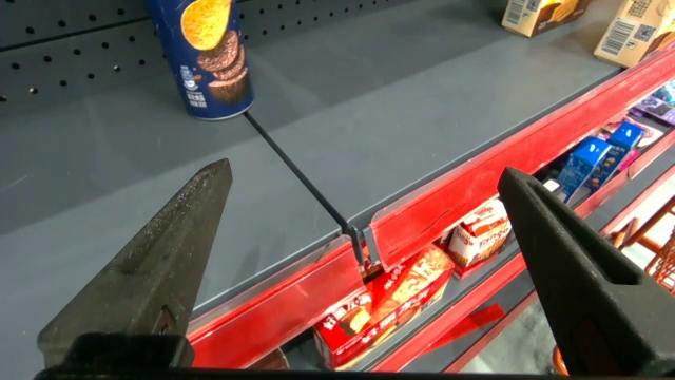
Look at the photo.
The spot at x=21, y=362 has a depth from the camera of 0.163 m.
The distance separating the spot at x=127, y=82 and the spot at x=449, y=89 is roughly 0.323 m.
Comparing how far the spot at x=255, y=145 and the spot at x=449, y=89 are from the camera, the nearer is the spot at x=255, y=145.
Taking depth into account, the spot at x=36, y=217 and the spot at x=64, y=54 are 0.189 m apart.
